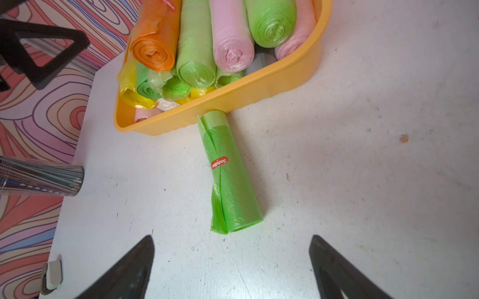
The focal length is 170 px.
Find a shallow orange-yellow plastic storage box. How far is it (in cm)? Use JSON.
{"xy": [278, 78], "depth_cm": 17.7}
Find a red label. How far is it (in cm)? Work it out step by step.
Location: (222, 161)
Endpoints: (211, 166), (227, 158)
Size in the image = √((227 − 211)² + (166 − 158)²) = 18 px
Actual size ≈ 2.3 cm
Depth = focal length × actual size ÷ size in the image = 170 × 2.3 ÷ 18 = 21.7 cm
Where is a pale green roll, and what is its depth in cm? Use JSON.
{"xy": [195, 63], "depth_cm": 20.0}
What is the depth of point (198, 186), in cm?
26.7
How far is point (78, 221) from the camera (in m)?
0.442
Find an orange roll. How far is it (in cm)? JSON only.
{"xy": [155, 34], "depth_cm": 18.7}
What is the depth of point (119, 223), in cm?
34.9
